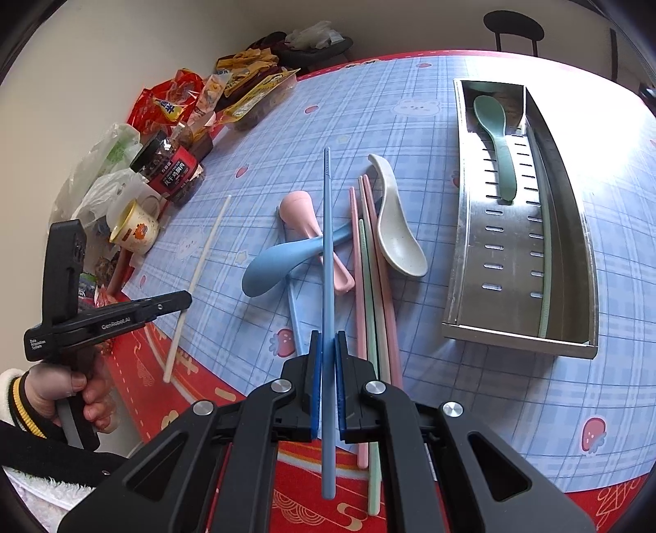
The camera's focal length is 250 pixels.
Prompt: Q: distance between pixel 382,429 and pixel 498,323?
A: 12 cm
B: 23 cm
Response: A

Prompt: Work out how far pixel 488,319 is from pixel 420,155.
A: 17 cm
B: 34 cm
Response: A

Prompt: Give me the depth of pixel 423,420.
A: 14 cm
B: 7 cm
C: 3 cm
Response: B

